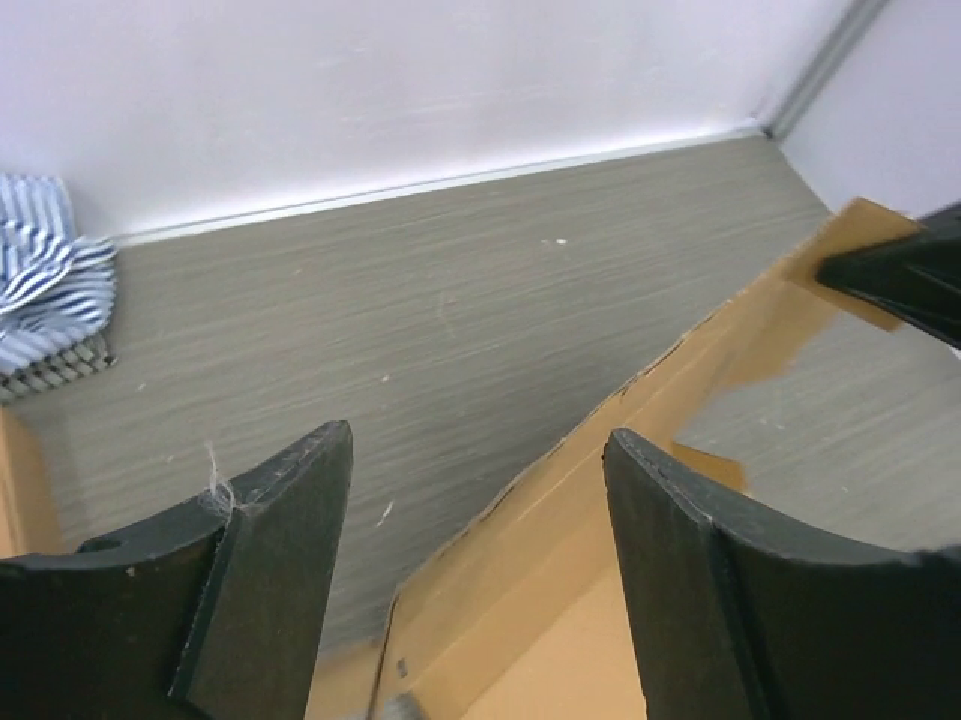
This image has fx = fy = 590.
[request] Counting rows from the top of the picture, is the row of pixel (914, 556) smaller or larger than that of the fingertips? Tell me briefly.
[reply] The row number is larger for pixel (914, 556).
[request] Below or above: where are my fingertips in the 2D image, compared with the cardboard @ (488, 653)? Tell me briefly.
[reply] The fingertips appear above the cardboard @ (488, 653) in the 2D image.
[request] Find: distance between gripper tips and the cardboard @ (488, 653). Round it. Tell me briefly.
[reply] Straight-line range from the fingertips to the cardboard @ (488, 653): 0.33 m.
